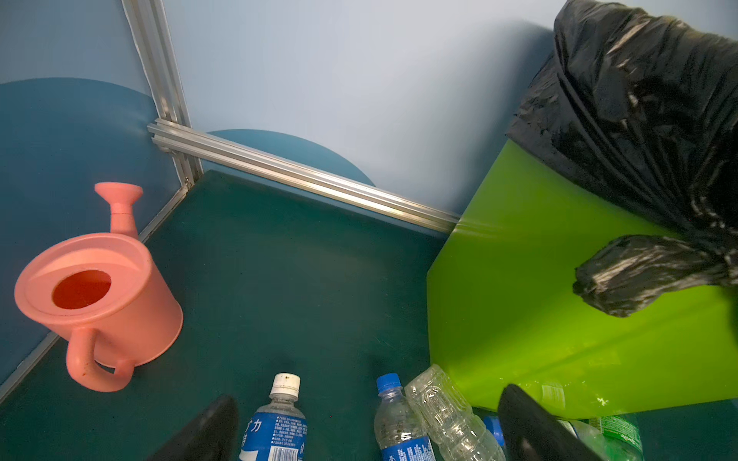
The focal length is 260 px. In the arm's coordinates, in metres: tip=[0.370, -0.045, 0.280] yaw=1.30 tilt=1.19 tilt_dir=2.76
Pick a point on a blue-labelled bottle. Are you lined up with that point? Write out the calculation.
Blue-labelled bottle: pixel (275, 431)
Going straight down, the gripper lands at: (298, 459)
Error right in the picture ≈ -0.030 m
Error up in the picture ≈ 0.017 m
Picture right, in the arm's axes = (cos(yaw), sin(yaw)) = (cos(1.30), sin(1.30)) = (0.267, 0.964)
Picture up, in the arm's axes = (-sin(yaw), cos(yaw)) = (-0.964, 0.267)
Move = error right × picture right + error up × picture up = -0.030 × (0.267, 0.964) + 0.017 × (-0.964, 0.267) = (-0.024, -0.024) m
Goal = tip + move = (0.370, -0.045) + (-0.024, -0.024) = (0.346, -0.069) m
Length of the move = √((-0.024)² + (-0.024)²) = 0.034 m
Lined up (within 0.02 m)? 0.034 ≥ 0.02, so no
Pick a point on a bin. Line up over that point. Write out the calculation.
Bin: pixel (558, 300)
Going straight down, the gripper lands at: (298, 459)
Error right in the picture ≈ 0.162 m
Error up in the picture ≈ 0.074 m
Picture right, in the arm's axes = (cos(yaw), sin(yaw)) = (cos(1.30), sin(1.30)) = (0.267, 0.964)
Picture up, in the arm's axes = (-sin(yaw), cos(yaw)) = (-0.964, 0.267)
Move = error right × picture right + error up × picture up = 0.162 × (0.267, 0.964) + 0.074 × (-0.964, 0.267) = (-0.028, 0.176) m
Goal = tip + move = (0.370, -0.045) + (-0.028, 0.176) = (0.342, 0.131) m
Length of the move = √((-0.028)² + 0.176²) = 0.178 m
Lined up before the move (within 0.02 m)? 0.178 ≥ 0.02, so no
